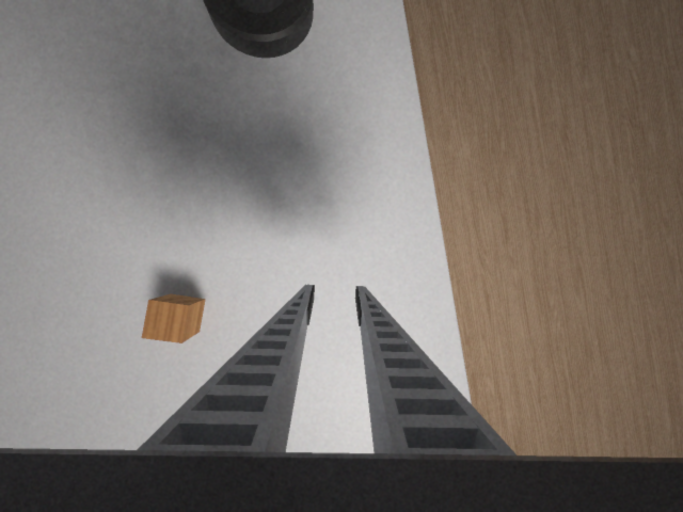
(1) Calculate the distance from the spot at pixel (238, 336) to the block located at (173, 318). A rough figure will do.
Solution: around 5 cm
(2) When you look at this picture and think about how far things are from the camera, which would you say is nearer, the block located at (173, 318) or the spot at pixel (623, 25)?
Solution: the block located at (173, 318)
(3) Of the spot at pixel (238, 336) and the spot at pixel (445, 104), is the latter farther from the camera? Write 1 for yes and 0 for no.
Solution: 1
